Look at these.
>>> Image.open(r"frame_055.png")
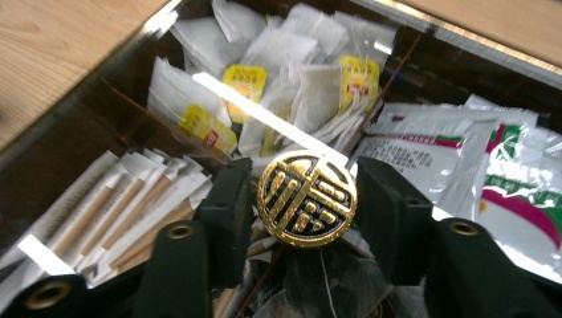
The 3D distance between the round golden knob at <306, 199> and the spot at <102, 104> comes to 12.8 centimetres.
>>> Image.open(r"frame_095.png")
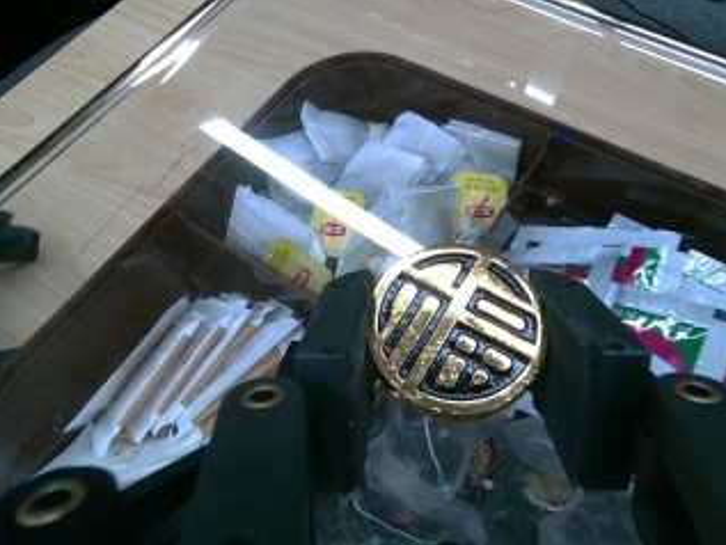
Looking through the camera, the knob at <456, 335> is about 8.6 centimetres away.
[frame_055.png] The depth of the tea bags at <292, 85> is 14.5 centimetres.
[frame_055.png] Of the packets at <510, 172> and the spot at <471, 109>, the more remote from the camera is the spot at <471, 109>.
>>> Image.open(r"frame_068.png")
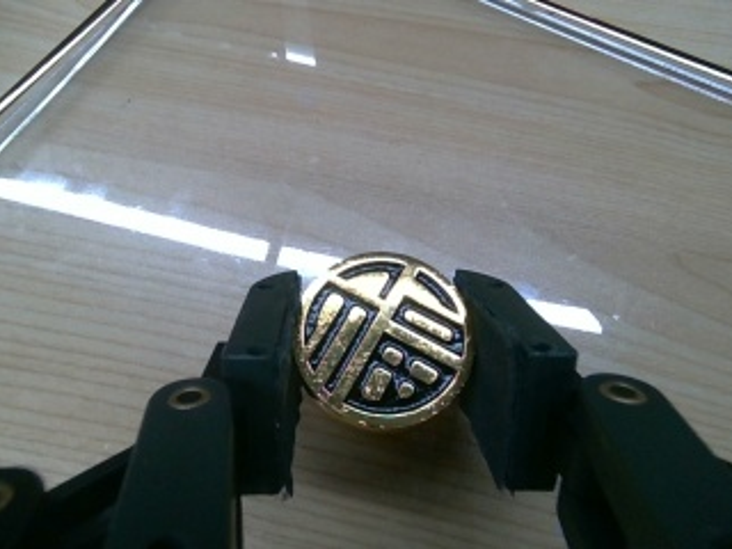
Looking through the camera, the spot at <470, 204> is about 13.5 centimetres away.
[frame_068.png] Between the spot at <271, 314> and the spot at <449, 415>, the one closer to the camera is the spot at <271, 314>.
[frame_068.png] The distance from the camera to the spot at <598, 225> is 13.5 centimetres.
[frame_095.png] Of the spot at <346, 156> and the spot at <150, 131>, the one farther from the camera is the spot at <150, 131>.
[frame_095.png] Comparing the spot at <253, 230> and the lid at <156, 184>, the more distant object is the lid at <156, 184>.
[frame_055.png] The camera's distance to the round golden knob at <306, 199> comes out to 8.7 centimetres.
